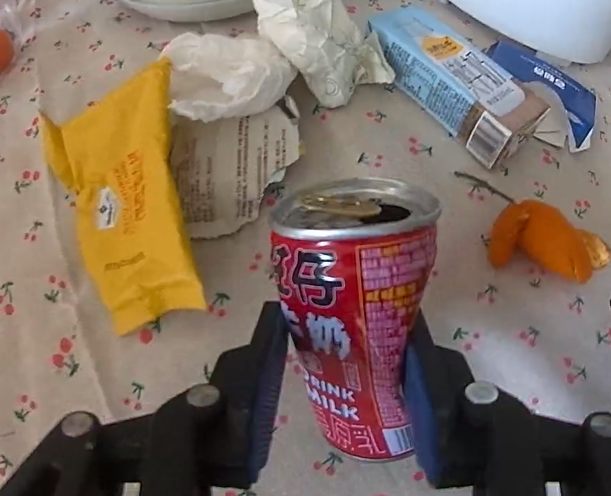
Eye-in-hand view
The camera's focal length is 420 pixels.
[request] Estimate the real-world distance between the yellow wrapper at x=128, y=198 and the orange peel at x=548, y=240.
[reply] A straight line from the yellow wrapper at x=128, y=198 to the orange peel at x=548, y=240 would be 200 millimetres long.
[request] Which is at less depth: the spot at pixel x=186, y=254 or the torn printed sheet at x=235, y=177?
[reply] The nearer to the camera, of the spot at pixel x=186, y=254 and the torn printed sheet at x=235, y=177, is the spot at pixel x=186, y=254.
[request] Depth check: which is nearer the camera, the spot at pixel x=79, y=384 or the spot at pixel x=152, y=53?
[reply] Checking the spot at pixel x=79, y=384 against the spot at pixel x=152, y=53, the one with less depth is the spot at pixel x=79, y=384.
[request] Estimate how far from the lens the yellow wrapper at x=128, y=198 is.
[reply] The yellow wrapper at x=128, y=198 sits 183 millimetres from the camera.
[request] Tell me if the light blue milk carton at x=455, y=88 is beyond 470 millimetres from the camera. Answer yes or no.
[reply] no
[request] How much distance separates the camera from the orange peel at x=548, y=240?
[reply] The orange peel at x=548, y=240 is at a depth of 180 millimetres.
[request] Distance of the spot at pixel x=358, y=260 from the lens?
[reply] Seen from the camera, the spot at pixel x=358, y=260 lies at a depth of 94 millimetres.
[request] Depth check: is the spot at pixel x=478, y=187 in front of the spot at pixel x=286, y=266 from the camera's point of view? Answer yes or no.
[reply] no
